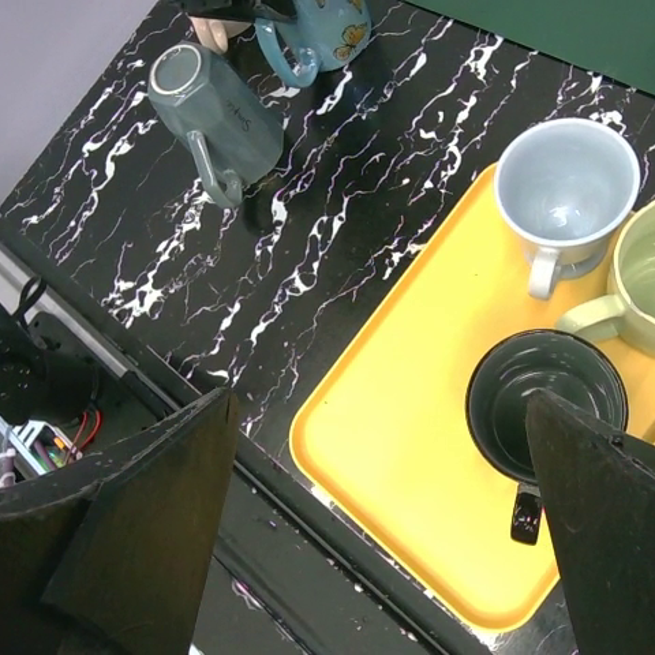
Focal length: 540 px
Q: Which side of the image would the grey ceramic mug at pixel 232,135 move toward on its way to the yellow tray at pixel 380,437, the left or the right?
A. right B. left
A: A
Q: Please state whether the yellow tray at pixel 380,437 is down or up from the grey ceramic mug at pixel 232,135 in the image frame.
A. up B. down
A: B
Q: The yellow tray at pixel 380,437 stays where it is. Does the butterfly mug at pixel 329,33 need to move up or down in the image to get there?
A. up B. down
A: B
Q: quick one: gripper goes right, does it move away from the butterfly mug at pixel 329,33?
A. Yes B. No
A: A
